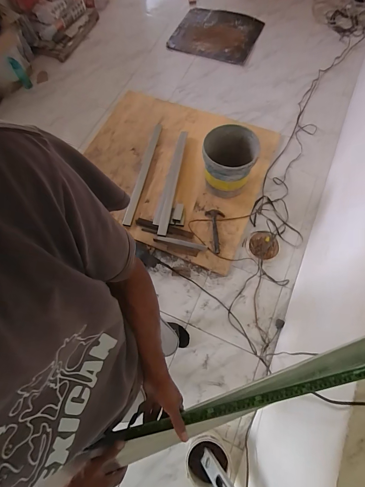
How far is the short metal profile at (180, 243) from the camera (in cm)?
155.8
